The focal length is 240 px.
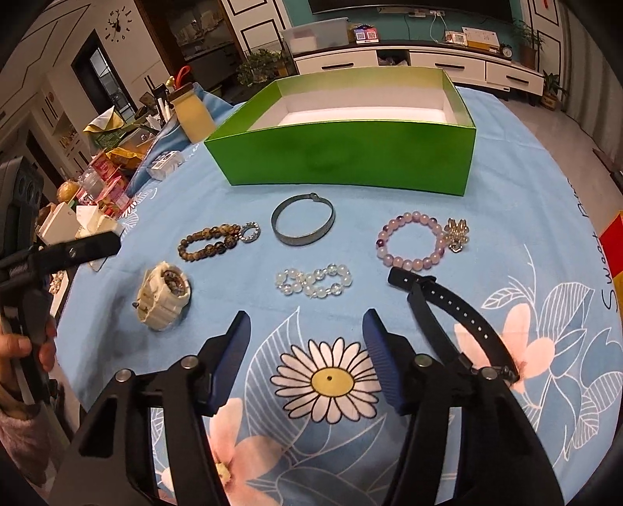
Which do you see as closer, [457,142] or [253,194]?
[457,142]

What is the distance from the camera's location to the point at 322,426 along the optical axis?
118mm

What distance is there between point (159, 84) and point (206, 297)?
3001 mm

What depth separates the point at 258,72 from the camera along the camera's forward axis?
153.3cm

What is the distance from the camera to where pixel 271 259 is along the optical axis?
0.203 m

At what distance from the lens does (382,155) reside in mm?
186

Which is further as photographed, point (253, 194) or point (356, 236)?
point (253, 194)

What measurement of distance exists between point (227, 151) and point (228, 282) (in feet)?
0.483

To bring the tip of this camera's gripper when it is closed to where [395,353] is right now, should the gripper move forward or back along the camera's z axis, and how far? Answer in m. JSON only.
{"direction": "back", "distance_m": 0.049}

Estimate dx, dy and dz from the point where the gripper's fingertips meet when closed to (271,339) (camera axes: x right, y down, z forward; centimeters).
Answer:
(-2.6, 2.5, 3.2)

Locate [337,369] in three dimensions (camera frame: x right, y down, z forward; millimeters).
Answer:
(19, 73, 138)

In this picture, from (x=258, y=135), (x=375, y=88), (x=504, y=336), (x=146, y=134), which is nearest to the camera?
(x=504, y=336)

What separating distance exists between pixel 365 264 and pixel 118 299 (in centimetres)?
29.5

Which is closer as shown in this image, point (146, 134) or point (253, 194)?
point (253, 194)

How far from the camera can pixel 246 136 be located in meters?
0.214

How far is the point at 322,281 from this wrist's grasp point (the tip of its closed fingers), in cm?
5.3

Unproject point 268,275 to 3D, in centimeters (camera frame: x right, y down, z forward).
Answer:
(-3.2, 1.8, 19.5)

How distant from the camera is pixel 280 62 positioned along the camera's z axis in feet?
4.818

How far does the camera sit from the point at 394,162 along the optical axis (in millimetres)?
188

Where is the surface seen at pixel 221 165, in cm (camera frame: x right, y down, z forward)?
(-10.4, -10.7, 26.4)

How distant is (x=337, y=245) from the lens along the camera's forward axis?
0.194 meters

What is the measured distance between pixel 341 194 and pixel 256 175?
0.104m

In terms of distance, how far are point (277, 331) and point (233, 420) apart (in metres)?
0.075

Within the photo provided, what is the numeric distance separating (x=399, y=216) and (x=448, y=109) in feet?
0.643

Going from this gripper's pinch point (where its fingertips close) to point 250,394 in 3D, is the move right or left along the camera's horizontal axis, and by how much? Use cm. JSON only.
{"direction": "left", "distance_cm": 4.0}

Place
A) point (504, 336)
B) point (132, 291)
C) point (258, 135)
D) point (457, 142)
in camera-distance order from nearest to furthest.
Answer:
point (504, 336) → point (457, 142) → point (258, 135) → point (132, 291)

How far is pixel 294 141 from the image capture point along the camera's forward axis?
0.204m
